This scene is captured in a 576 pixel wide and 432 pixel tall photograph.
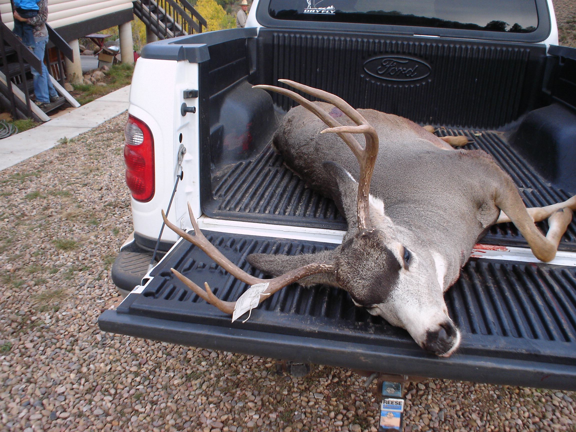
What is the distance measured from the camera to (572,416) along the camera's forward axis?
2557mm

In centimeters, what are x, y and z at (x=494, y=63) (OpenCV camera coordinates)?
(182, -135, 398)

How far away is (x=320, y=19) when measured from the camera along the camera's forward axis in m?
4.12

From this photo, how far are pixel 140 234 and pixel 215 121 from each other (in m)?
1.00

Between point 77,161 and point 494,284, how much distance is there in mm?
6027

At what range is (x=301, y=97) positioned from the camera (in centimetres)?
208

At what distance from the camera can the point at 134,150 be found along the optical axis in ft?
8.14

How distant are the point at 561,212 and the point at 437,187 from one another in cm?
78

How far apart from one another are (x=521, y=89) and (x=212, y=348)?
366 cm

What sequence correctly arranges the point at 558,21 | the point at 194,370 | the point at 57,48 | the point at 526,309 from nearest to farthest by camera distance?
the point at 526,309
the point at 194,370
the point at 57,48
the point at 558,21

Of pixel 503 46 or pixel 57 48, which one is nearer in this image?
pixel 503 46

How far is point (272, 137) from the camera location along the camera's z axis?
13.7 ft

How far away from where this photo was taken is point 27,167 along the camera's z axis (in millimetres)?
6203

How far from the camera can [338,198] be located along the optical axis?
2.82 m

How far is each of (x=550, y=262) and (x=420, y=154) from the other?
1126mm

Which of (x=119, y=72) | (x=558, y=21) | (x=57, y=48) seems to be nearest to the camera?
(x=57, y=48)

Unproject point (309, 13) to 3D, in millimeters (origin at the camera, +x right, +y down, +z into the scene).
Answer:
(199, -1860, 4137)

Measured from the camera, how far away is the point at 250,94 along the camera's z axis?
3828mm

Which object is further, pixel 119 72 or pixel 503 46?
pixel 119 72

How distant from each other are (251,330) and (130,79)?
38.0 ft

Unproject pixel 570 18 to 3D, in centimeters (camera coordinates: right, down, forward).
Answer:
(997, -696, 1588)

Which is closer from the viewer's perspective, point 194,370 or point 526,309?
point 526,309

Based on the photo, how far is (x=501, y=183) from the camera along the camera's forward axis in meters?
2.82
